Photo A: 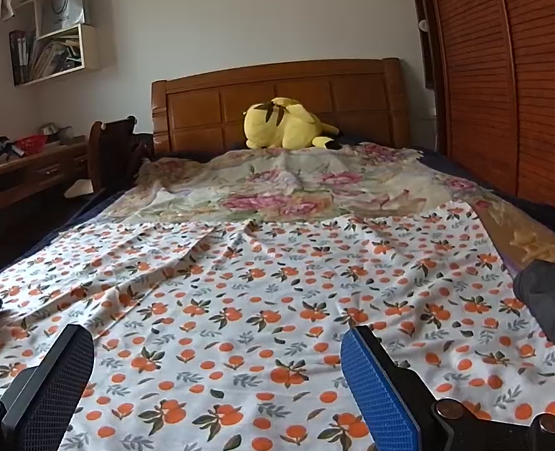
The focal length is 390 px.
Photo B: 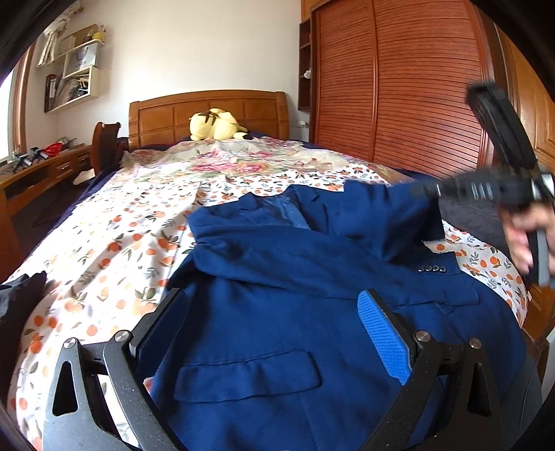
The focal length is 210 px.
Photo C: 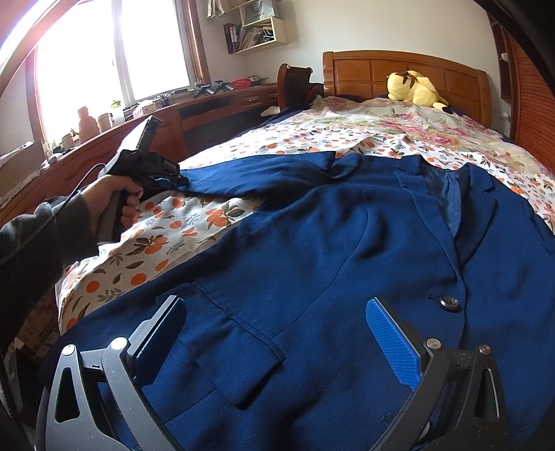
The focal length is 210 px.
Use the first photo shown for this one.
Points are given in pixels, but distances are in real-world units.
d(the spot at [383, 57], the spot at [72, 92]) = 1.91 m
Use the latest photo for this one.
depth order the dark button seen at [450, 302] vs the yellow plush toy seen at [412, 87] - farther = The yellow plush toy
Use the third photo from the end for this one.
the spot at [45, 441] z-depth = 0.07 m
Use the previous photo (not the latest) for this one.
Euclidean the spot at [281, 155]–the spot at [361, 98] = 0.65 m
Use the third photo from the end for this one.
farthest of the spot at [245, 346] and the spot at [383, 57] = The spot at [383, 57]
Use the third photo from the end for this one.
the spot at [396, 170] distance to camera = 1.52 m
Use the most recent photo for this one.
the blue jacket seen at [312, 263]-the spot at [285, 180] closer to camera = The blue jacket seen at [312, 263]
